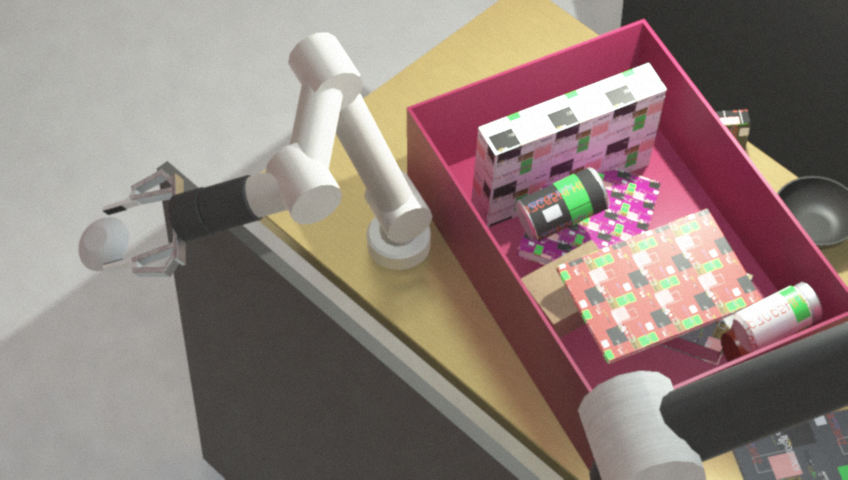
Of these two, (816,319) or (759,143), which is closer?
(816,319)

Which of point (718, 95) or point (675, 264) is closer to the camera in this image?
point (675, 264)

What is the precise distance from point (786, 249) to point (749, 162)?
5.32 inches

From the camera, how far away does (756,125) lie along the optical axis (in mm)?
3738

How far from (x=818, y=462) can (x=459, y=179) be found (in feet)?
2.314

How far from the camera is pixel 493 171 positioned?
3.049 m

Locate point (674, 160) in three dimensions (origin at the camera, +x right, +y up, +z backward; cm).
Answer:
(38.5, 12.2, -325.5)

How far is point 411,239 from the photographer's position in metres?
3.091

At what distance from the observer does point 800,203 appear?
319.4cm

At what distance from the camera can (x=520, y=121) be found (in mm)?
3047

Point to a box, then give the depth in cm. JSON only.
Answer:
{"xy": [566, 140], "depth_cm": 307.3}

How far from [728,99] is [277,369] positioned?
1060 mm

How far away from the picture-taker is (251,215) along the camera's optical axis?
2.729m

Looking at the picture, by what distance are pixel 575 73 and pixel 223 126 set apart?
1.115 metres

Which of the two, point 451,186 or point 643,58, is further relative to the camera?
point 643,58

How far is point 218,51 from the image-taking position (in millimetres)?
4267

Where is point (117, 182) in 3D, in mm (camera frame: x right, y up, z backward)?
(-587, 110, -4061)

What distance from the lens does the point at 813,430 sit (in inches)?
116.10
